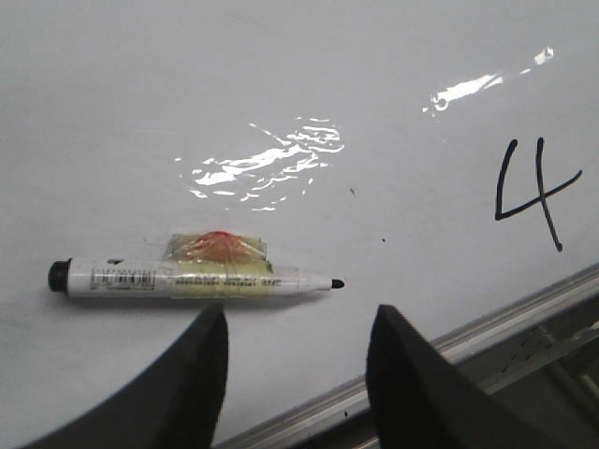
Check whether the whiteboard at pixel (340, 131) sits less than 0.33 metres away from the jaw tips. yep
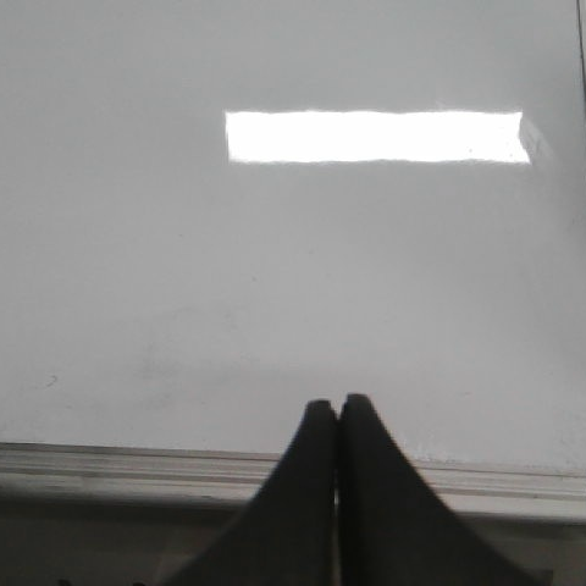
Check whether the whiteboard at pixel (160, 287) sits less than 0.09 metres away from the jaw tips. nope
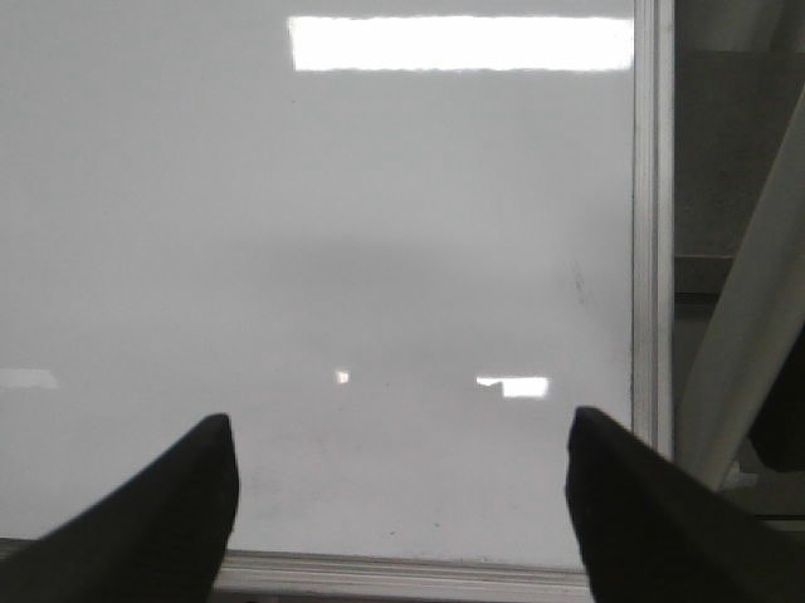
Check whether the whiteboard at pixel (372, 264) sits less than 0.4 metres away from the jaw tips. yep
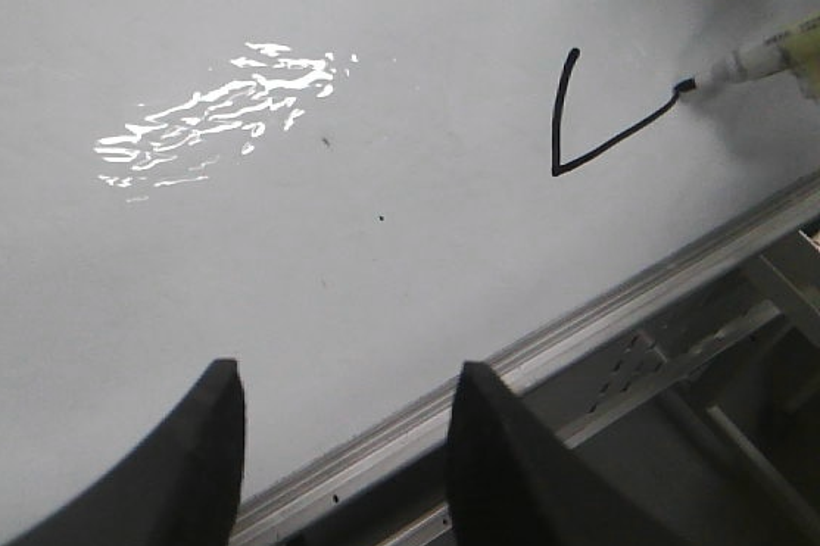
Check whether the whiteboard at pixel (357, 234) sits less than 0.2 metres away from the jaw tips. yep
